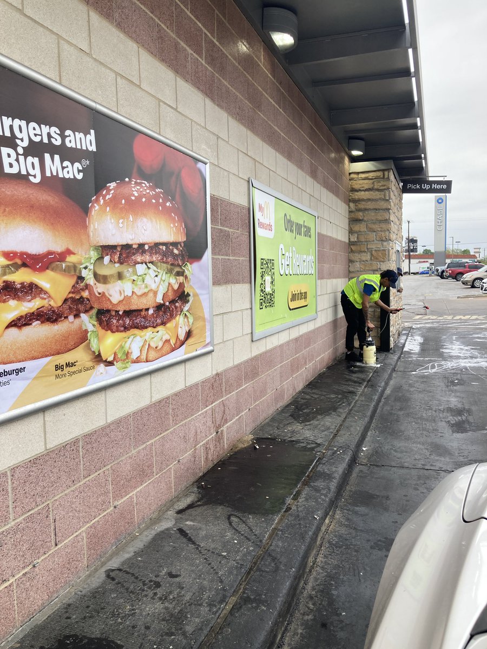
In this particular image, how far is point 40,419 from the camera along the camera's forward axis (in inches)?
100

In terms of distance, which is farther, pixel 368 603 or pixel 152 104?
pixel 152 104

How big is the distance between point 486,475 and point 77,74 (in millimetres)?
2802

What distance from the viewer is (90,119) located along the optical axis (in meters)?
2.84

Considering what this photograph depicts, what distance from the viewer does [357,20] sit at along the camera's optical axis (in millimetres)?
5730

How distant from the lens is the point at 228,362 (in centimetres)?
480

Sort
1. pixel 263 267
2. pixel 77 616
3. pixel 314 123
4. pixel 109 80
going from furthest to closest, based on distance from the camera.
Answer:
pixel 314 123 → pixel 263 267 → pixel 109 80 → pixel 77 616

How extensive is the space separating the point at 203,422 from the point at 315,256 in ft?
14.8

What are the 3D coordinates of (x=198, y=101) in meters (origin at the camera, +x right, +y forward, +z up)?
(-0.35, 4.12, 1.77)

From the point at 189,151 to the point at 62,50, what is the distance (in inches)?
53.1

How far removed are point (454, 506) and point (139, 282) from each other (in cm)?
220

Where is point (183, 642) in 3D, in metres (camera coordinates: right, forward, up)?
(-0.27, 2.33, -1.43)

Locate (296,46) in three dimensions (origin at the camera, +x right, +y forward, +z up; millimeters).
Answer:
(596, 5863, 3147)

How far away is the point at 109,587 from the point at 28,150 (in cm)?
225

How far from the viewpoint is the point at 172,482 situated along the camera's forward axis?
3811 mm

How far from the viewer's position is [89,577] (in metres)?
2.86

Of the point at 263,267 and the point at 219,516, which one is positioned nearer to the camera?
the point at 219,516

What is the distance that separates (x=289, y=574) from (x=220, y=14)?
4.40 meters

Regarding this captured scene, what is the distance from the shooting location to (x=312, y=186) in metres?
7.95

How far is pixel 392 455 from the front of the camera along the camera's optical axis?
17.3ft

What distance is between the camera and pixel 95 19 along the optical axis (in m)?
2.90

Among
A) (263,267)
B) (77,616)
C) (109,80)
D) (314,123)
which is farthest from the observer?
(314,123)
